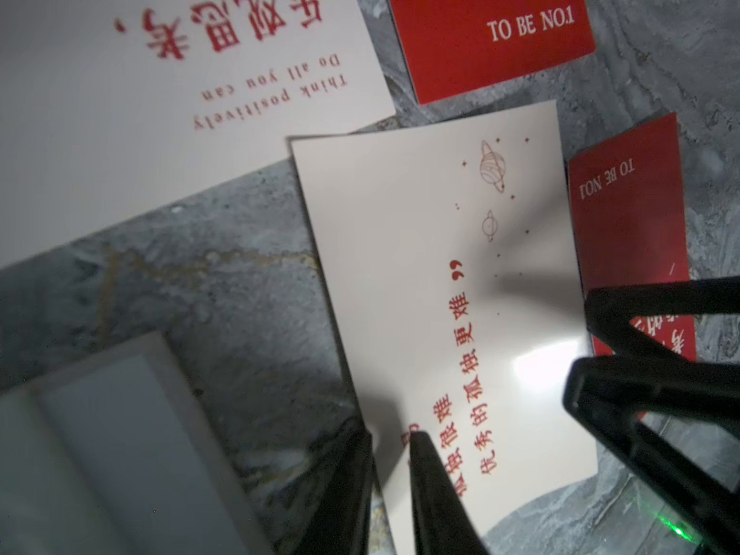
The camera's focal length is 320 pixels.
fingertips to the left of the red card at (472, 44)? Reply YES or NO.
=> YES
Say whether the cream card at (440, 205) is within 4 centimetres of the line the gripper points along. Reply YES or NO.
=> NO
Given the cream card at (440, 205), is the red card at (472, 44) down or up from it in the picture?
=> up
gripper goes 4 centimetres forward, fingertips short of the red card at (472, 44)? Reply YES or NO.
=> YES
